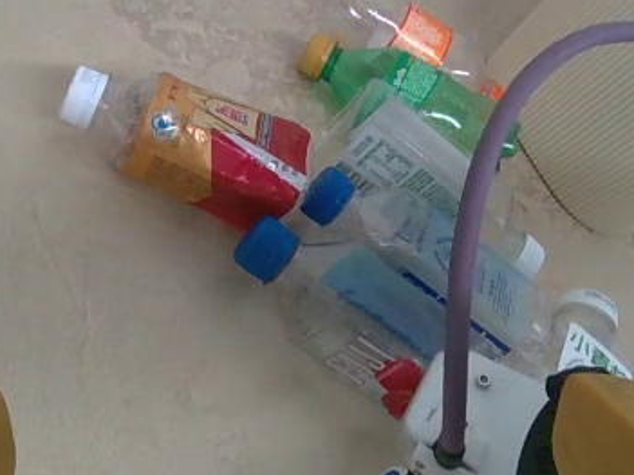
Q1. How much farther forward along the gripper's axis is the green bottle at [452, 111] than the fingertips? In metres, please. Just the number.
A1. 0.374

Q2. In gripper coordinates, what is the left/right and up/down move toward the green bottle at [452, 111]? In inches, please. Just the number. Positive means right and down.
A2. (4.7, 4.4)

